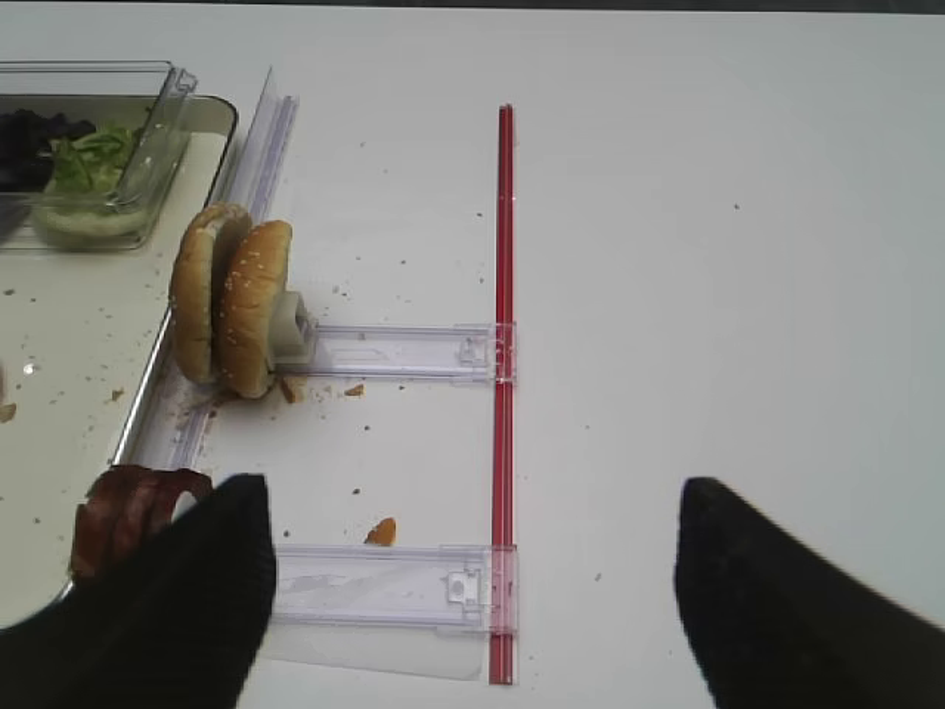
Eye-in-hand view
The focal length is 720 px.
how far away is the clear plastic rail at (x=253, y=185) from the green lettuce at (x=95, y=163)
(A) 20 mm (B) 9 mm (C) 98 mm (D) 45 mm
C
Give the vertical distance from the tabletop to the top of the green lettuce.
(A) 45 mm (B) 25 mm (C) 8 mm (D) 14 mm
B
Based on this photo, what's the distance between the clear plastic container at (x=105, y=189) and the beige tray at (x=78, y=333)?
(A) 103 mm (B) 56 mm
A
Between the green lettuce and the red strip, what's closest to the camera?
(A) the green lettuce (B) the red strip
B
